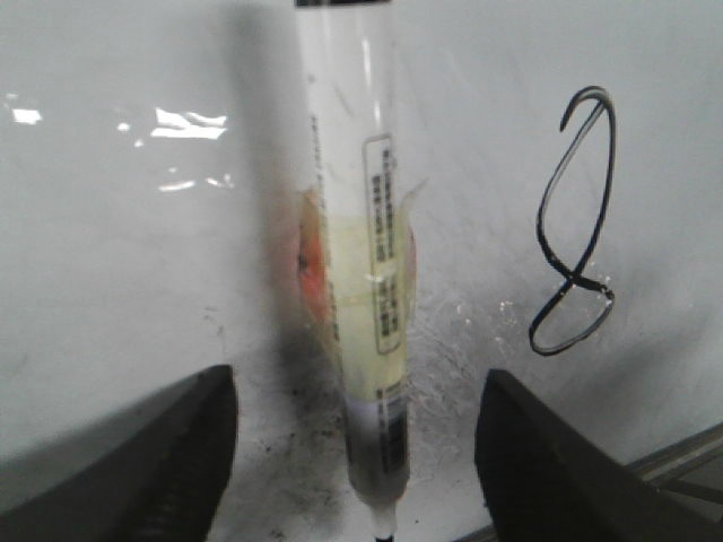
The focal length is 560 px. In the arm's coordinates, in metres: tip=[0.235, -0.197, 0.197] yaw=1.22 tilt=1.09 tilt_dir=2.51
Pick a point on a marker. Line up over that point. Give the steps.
Marker: at (345, 34)
Where the gripper would land: (354, 410)
Offset right in the image ≈ -0.034 m
Offset up in the image ≈ 0.038 m
Image right, in the arm's axes = (cos(yaw), sin(yaw)) = (cos(1.22), sin(1.22)) = (0.344, 0.939)
Image up, in the arm's axes = (-sin(yaw), cos(yaw)) = (-0.939, 0.344)
Move = offset right × image right + offset up × image up = -0.034 × (0.344, 0.939) + 0.038 × (-0.939, 0.344) = (-0.047, -0.019) m
Target = tip + move = (0.235, -0.197) + (-0.047, -0.019) = (0.188, -0.216) m
Length of the move = √((-0.047)² + (-0.019)²) = 0.051 m
Lined up before moving (within 0.02 m)? 0.051 ≥ 0.02, so no
